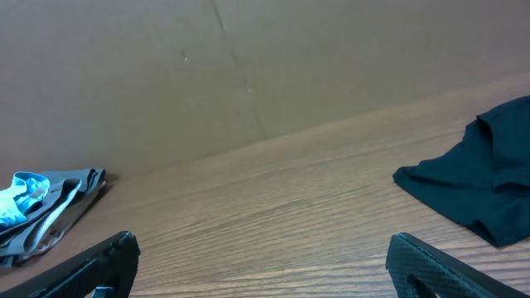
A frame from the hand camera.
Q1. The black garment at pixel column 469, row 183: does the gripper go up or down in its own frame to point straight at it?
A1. down

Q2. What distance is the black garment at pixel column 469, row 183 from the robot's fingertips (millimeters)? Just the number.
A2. 326

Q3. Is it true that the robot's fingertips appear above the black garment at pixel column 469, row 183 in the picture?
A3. no

